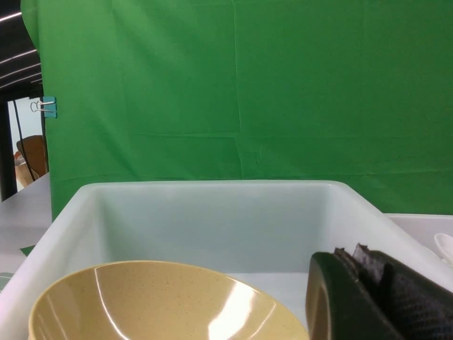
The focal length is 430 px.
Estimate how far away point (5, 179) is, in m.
1.381
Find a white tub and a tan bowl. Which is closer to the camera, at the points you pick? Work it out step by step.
White tub: at (246, 228), depth ≈ 66.8 cm
Tan bowl: at (133, 300), depth ≈ 42.7 cm
Depths: 42.7 < 66.8
Closer to the camera: tan bowl
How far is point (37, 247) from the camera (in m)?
0.455
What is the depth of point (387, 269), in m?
0.101
